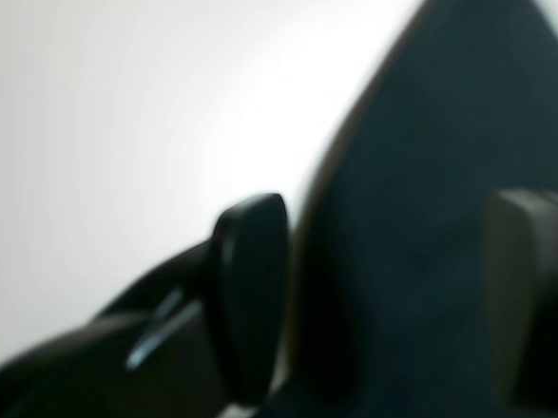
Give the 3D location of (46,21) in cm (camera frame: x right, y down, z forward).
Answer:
(-8.3, -6.8, 22.0)

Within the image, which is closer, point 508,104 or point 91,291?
point 91,291

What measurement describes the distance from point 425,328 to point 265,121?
0.132m

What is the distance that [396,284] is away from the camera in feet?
0.851

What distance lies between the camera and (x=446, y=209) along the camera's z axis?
0.280 metres

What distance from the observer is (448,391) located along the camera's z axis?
0.855 ft

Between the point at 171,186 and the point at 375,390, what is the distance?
0.133m

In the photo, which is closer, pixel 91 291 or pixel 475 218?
pixel 91 291

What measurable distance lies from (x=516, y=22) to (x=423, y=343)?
0.741ft

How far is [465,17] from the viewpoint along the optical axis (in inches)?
12.30

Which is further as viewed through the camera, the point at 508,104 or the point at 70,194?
the point at 508,104

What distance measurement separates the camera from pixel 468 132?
0.298m

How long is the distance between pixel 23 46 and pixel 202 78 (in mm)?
63

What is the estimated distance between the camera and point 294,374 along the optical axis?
22.9cm

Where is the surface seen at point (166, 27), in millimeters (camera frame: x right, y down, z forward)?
(-44, -75, 238)

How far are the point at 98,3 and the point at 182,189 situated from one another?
7.8 cm

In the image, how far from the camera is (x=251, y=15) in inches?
10.02

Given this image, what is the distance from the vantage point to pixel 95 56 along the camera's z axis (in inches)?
8.85

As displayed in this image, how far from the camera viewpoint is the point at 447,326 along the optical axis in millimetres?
267

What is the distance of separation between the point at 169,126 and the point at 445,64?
165 millimetres

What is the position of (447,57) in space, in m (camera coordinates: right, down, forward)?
(0.100, -0.090, 0.301)
